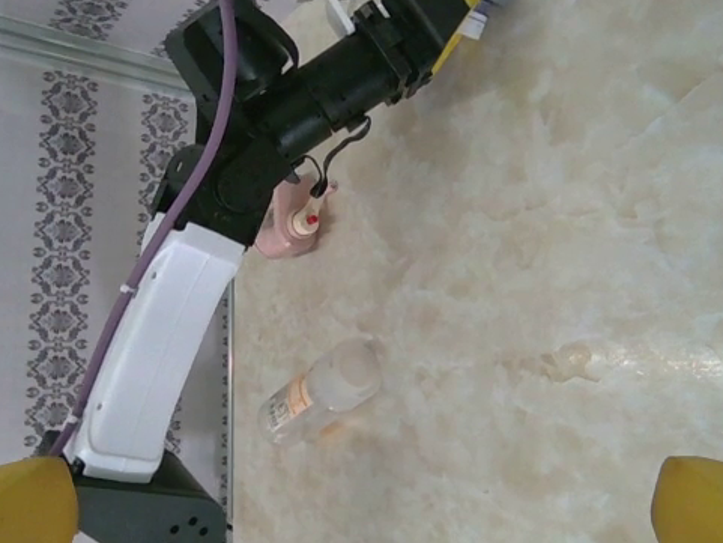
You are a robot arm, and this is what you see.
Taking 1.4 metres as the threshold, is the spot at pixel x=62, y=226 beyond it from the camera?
No

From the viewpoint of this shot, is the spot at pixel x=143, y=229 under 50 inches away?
Yes

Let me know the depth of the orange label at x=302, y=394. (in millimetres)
568 millimetres

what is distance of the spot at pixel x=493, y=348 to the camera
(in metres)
0.46 metres

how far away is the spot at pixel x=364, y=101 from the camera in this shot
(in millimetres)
437 millimetres

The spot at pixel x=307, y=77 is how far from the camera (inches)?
17 inches

